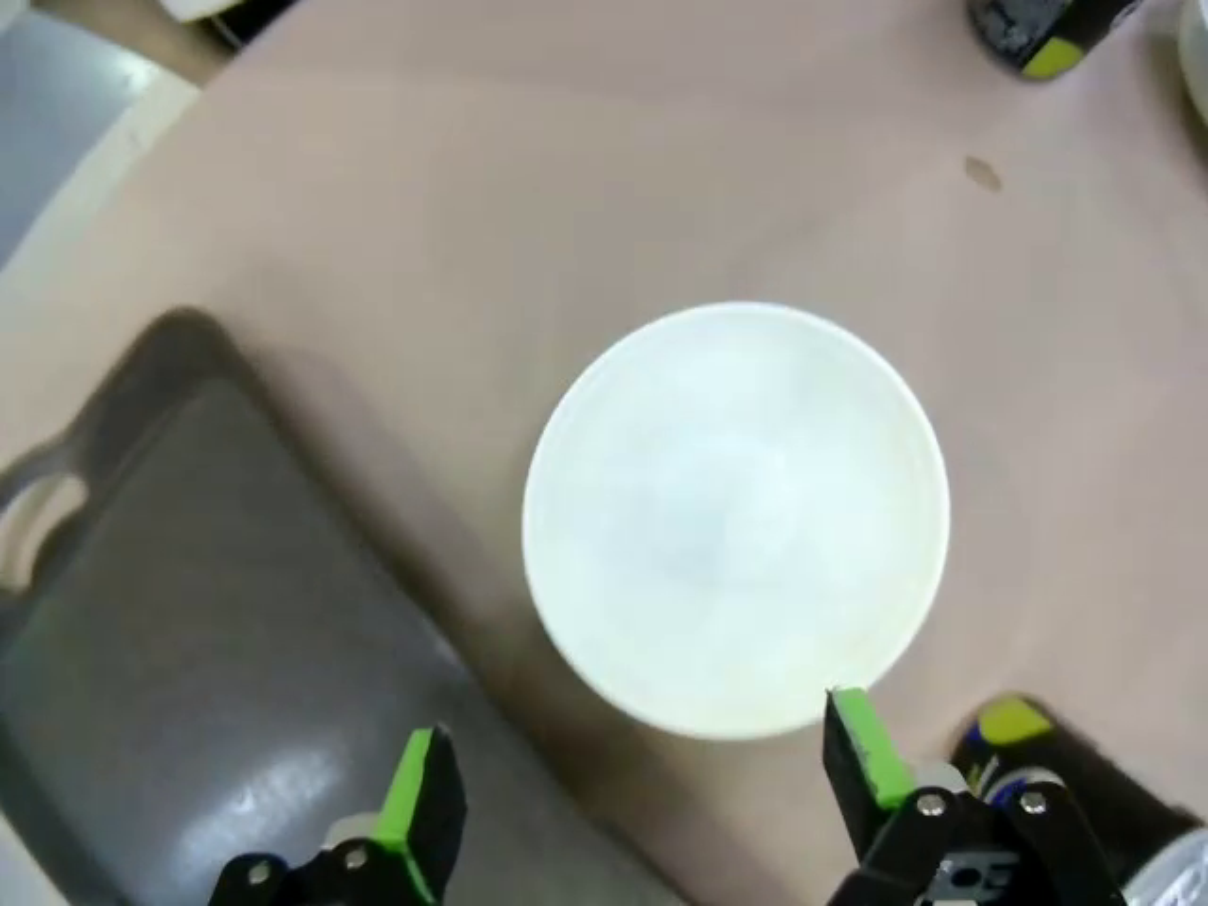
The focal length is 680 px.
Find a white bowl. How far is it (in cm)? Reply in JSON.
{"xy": [737, 495], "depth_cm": 21.1}
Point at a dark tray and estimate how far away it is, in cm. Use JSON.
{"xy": [219, 671], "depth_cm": 22.8}
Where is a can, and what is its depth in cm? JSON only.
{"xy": [1016, 744], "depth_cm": 18.4}
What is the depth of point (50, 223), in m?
0.241
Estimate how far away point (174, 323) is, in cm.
19.8
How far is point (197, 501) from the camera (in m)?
0.225
